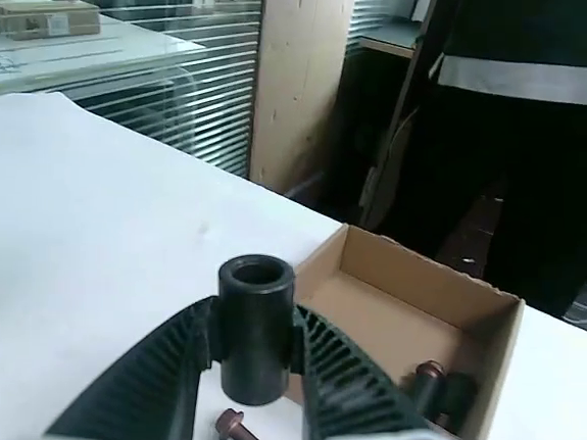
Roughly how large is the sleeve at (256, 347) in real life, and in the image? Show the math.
Actual size ~ 4.4 cm
Opposite edges: (256, 254), (256, 405)
Apparent size = 405 - 254 = 151 px
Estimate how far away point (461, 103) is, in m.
0.768
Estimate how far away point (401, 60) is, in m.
1.602
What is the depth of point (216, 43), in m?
0.967
